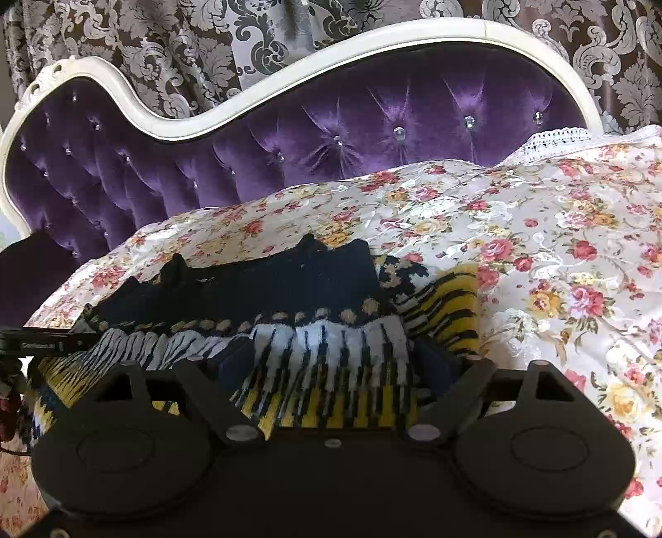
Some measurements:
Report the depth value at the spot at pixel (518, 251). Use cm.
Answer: 19.4
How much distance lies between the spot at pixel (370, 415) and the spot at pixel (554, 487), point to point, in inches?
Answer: 3.5
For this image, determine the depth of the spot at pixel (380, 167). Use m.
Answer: 0.401
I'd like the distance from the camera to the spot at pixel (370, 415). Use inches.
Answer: 4.6
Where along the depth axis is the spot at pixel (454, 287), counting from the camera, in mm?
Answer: 148
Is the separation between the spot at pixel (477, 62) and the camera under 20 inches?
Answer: yes
